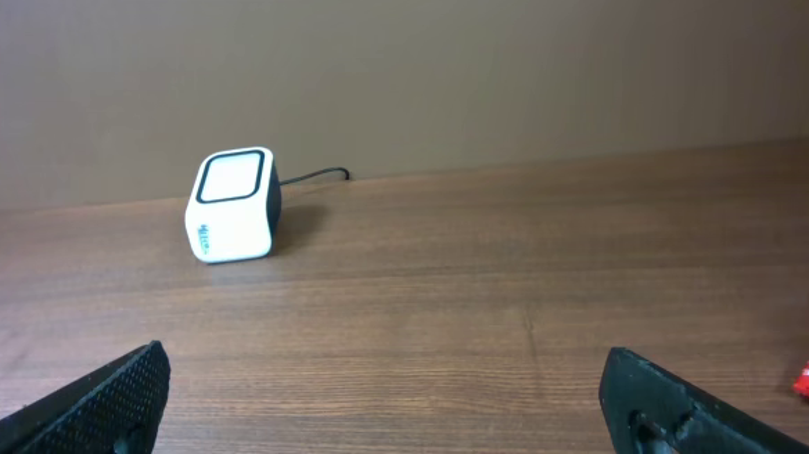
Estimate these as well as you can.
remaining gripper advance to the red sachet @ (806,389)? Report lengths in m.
About 0.130 m.
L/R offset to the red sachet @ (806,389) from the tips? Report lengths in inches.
10.0 in to the right.
